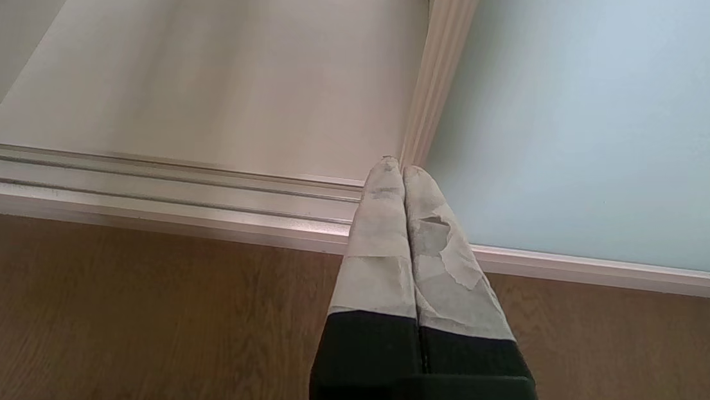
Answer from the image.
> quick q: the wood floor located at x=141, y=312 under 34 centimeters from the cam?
no
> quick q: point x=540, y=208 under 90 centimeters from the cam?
yes
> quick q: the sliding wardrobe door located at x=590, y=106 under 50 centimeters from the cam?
yes
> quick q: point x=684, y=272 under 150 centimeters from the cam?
yes
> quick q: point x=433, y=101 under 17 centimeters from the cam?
no
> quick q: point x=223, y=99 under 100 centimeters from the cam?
yes
